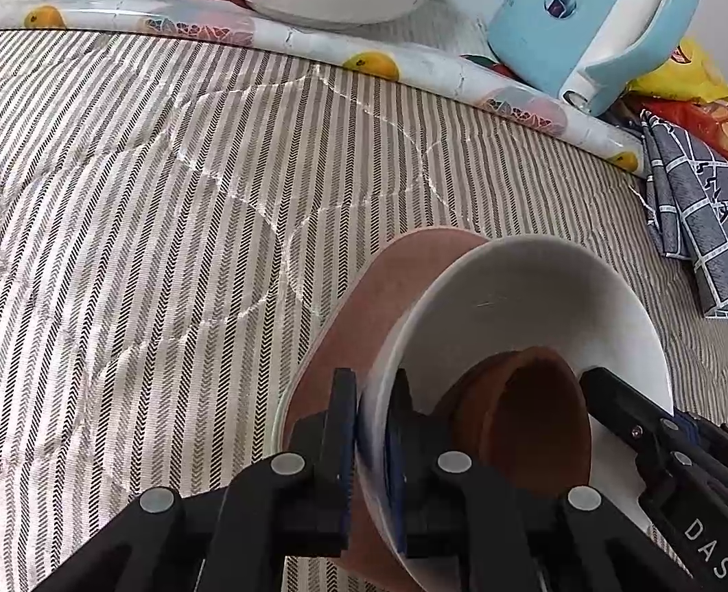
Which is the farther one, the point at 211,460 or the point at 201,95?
the point at 201,95

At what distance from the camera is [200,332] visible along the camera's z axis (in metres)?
0.17

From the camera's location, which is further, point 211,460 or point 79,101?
point 79,101

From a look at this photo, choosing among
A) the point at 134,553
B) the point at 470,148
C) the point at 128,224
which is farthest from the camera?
the point at 470,148

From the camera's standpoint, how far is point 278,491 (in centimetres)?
7.0

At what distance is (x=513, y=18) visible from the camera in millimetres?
302

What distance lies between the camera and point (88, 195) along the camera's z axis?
171 millimetres

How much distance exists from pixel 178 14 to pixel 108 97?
0.08m

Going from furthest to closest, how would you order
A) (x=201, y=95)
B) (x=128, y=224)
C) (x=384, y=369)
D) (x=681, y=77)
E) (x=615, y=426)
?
(x=681, y=77) > (x=201, y=95) > (x=128, y=224) > (x=615, y=426) > (x=384, y=369)

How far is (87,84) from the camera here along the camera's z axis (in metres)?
0.19

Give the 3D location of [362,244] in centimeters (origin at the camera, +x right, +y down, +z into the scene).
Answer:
(-0.1, -2.5, 21.0)

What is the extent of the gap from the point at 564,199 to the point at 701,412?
0.698 ft

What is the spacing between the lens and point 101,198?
0.17m

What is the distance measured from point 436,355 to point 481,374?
23 mm

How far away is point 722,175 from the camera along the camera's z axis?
1.025 ft

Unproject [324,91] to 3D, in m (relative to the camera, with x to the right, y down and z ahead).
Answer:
(-0.026, -0.130, 0.246)

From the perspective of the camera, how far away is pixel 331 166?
22.4cm

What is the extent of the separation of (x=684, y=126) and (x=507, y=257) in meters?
0.43

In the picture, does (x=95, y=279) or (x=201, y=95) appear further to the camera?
(x=201, y=95)

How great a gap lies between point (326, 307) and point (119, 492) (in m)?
0.12

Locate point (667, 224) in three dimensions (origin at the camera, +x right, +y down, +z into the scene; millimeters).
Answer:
(269, -59, 299)

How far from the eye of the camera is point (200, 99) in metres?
0.21

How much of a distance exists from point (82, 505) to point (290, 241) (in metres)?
0.15
